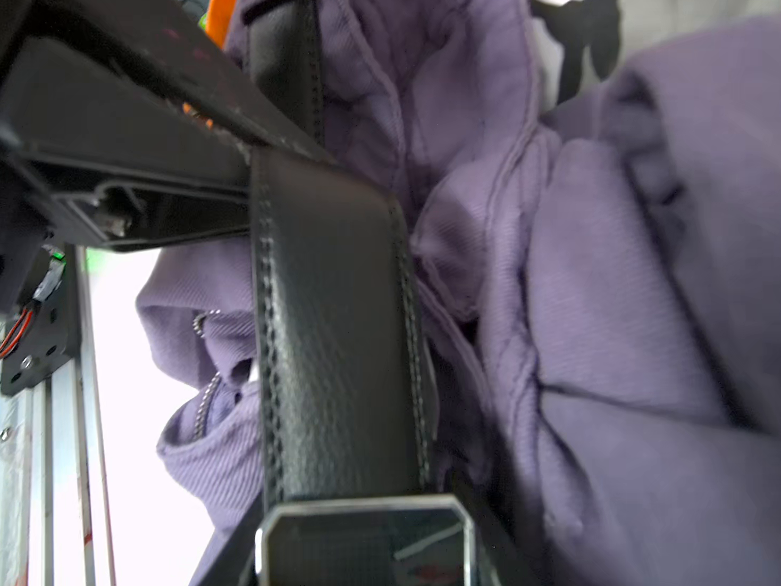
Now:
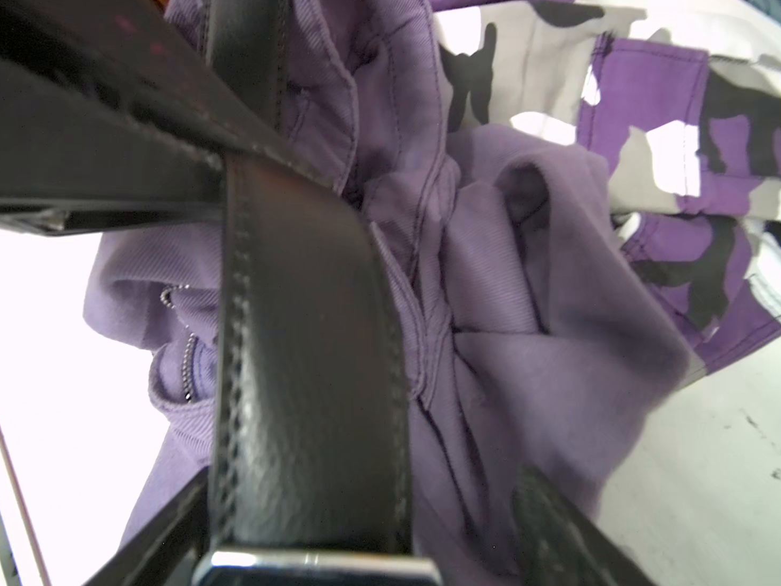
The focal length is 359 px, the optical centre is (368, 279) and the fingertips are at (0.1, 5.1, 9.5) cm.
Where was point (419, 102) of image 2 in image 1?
[498, 69]
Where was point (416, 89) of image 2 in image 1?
[494, 53]
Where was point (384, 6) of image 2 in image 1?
out of view
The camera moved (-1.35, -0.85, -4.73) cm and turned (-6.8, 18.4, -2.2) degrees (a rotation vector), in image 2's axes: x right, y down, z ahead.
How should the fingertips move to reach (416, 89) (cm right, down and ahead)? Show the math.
Match in image 1: (494, 53)
Lens distortion: small
Without the rotation = (494, 53) rotated by (6.8, -18.4, 2.2) degrees = (388, 9)
Parallax in y = 9 - 89 = -80 px
Pixels from centre = 9 - 279 = -270 px
Depth = (focal length × move down - pixels from centre × move ahead) / parallax = (359 × (-0.85) - (-270) × (-4.73)) / (-80) = (-305.15 - 1277.1) / (-80) = -1582.25 / (-80) = 19.8 cm
Right of the camera ≈ 2.6 cm
Down from the camera ≈ -9.8 cm
From the fingertips = (right, down, depth) - fingertips = (2.6, -9.8, 19.8) - (0.1, 5.1, 9.5) = (2.5, -14.9, 10.3) cm
Would closing now pinch that exact spot? no
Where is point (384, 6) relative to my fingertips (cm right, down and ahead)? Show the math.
Match in image 1: out of view, so can't triangulate
Depth ≈ 19.4 cm
Right of the camera ≈ 0.9 cm
Down from the camera ≈ -13.8 cm
From the fingertips = (right, down, depth) - fingertips = (0.9, -13.8, 19.4) - (0.1, 5.1, 9.5) = (0.8, -18.9, 9.9) cm
Would closing now pinch that exact spot? no
